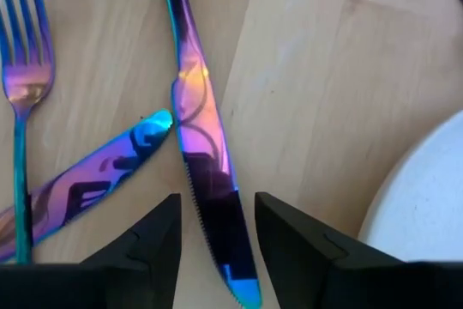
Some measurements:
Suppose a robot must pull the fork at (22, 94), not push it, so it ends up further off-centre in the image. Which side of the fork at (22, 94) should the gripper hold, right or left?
left
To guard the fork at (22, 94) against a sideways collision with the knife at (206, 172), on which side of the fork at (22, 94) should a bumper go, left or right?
right
